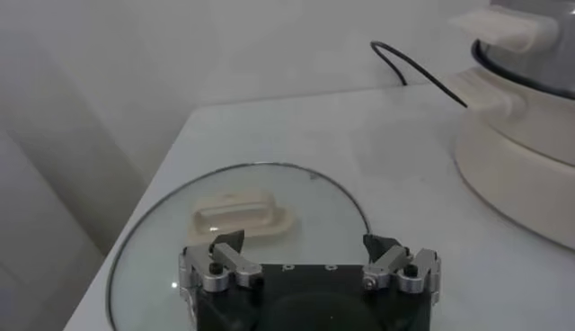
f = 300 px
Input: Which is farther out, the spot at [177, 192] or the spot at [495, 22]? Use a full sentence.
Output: Comparing the spot at [177, 192] with the spot at [495, 22], the object at greater depth is the spot at [177, 192].
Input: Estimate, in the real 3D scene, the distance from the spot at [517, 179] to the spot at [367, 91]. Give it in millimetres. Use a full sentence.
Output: The distance separating the spot at [517, 179] and the spot at [367, 91] is roughly 370 millimetres.
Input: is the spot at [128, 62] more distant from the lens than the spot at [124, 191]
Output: no
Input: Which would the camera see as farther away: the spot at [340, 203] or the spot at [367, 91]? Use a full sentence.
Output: Between the spot at [340, 203] and the spot at [367, 91], the more distant from the lens is the spot at [367, 91].
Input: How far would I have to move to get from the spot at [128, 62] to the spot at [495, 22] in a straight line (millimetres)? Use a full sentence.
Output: Measured in 3D, the distance from the spot at [128, 62] to the spot at [495, 22] is 591 millimetres.
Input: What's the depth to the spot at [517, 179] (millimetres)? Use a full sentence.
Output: The camera sees the spot at [517, 179] at a depth of 292 millimetres.
